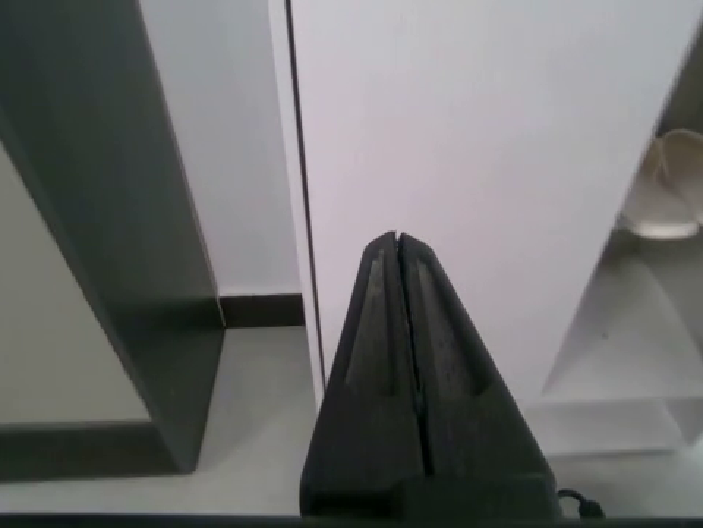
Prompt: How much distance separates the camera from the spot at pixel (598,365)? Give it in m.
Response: 0.598 m.

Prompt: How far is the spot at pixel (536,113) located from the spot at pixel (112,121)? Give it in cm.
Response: 38.2 cm.

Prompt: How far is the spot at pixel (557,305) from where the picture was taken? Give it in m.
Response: 0.450 m.

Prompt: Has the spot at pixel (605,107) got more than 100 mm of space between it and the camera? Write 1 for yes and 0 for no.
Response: 1

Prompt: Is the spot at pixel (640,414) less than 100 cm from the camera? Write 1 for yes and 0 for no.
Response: 1

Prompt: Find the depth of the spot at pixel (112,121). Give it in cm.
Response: 46.1 cm.

